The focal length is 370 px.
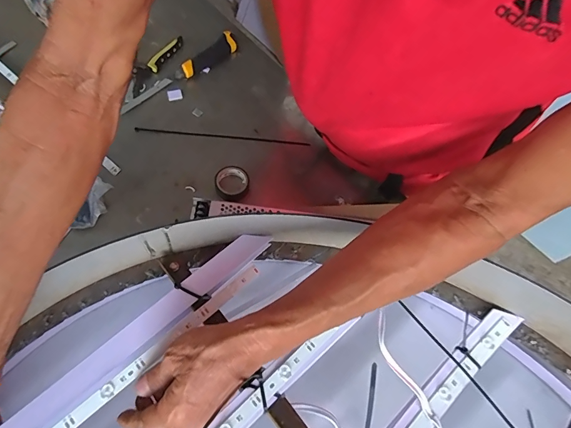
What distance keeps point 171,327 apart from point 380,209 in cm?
32.5

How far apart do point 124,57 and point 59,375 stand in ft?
1.302

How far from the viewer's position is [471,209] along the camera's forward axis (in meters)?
0.333

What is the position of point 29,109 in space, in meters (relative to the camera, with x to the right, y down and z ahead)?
(-0.195, -0.079, 0.254)

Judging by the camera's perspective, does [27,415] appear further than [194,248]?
No

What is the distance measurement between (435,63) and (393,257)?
0.153 meters

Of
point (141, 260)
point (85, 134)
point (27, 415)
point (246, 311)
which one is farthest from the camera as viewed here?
point (246, 311)

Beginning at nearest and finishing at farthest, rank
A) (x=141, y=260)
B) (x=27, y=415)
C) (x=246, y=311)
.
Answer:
(x=27, y=415), (x=141, y=260), (x=246, y=311)

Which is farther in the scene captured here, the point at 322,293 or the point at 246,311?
the point at 246,311

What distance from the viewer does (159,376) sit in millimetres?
329

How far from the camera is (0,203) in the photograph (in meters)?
0.255

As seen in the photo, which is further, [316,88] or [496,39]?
[316,88]

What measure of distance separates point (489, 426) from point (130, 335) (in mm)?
435

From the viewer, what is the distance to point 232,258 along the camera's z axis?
0.422 metres

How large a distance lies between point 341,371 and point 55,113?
438 millimetres

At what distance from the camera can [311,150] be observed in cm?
63.8

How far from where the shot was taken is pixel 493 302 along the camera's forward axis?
46.4cm

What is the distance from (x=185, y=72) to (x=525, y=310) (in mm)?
609

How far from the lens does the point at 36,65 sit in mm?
249

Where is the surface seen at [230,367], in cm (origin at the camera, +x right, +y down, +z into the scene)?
(-4.7, 12.6, 31.2)

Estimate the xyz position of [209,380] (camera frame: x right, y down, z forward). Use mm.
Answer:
(-64, 136, 308)

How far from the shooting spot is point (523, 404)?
49.6cm

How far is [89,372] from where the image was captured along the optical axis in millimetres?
350
